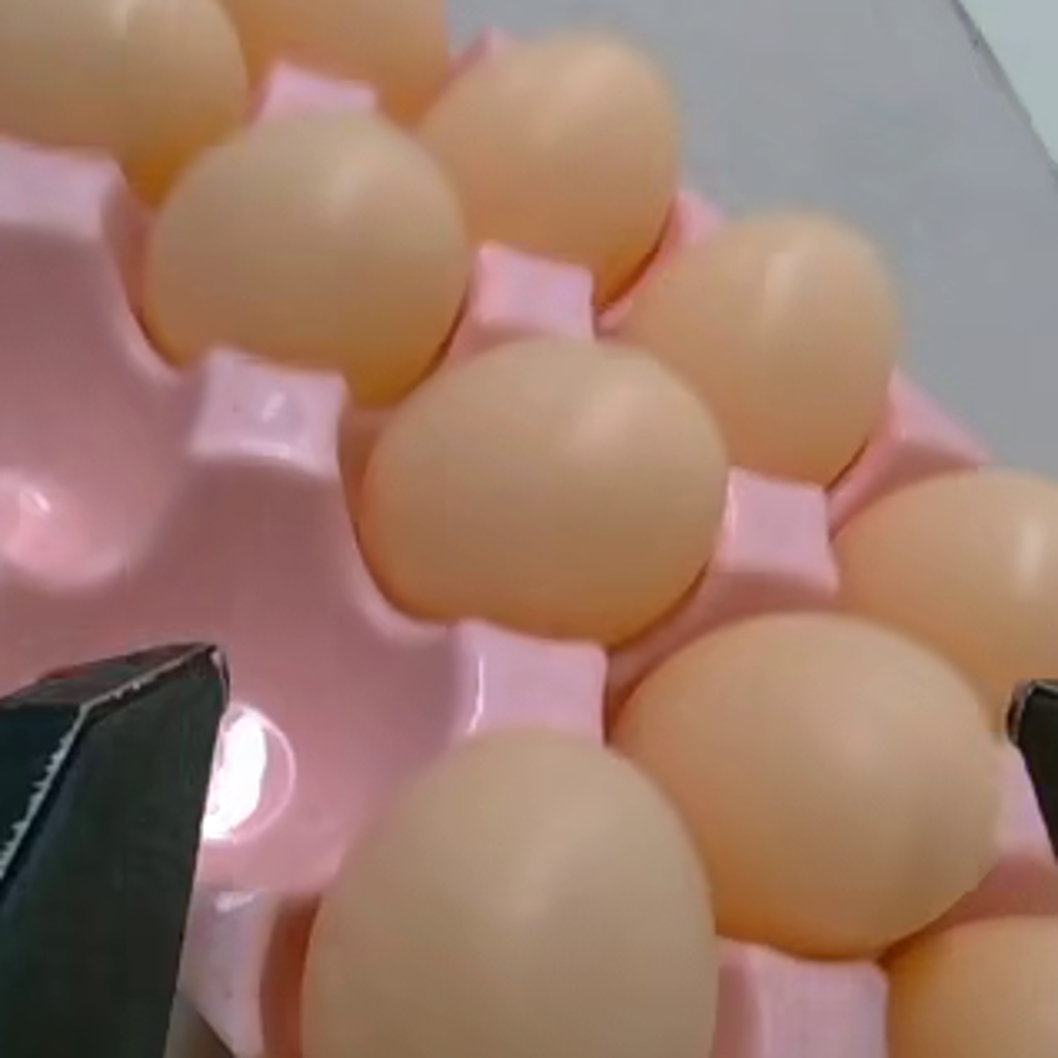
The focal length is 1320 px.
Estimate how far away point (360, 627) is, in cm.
15.3
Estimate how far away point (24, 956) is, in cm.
6.4
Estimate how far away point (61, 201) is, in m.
0.165
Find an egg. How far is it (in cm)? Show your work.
Position in the image: (510, 976)
Edges: (311, 941), (715, 1005)
Size in the image = sqrt((715 - 311)^2 + (1005 - 941)^2) = 409 px
True size: about 3.7 cm
Depth = focal length * true size / size in the image = 1320 * 3.7 / 409 = 11.9 cm
